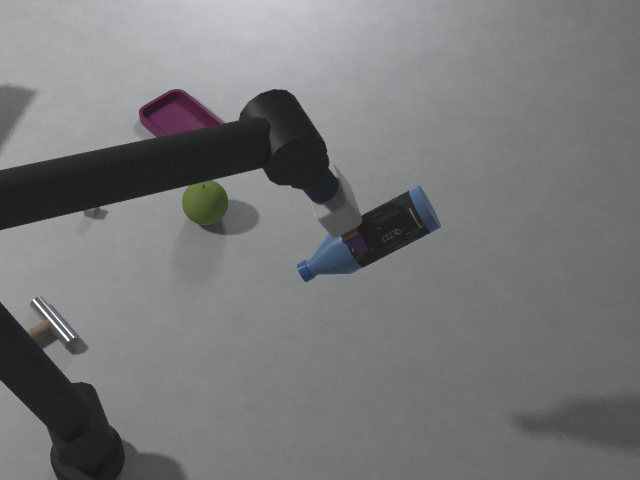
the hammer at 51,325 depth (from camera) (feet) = 5.6
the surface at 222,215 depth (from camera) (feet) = 6.1
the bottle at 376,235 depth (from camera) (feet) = 4.7
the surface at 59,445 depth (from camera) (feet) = 4.8
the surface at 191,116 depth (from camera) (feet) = 6.8
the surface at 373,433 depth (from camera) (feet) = 5.3
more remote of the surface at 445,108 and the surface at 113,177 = surface at 445,108
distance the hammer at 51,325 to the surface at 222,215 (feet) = 1.2
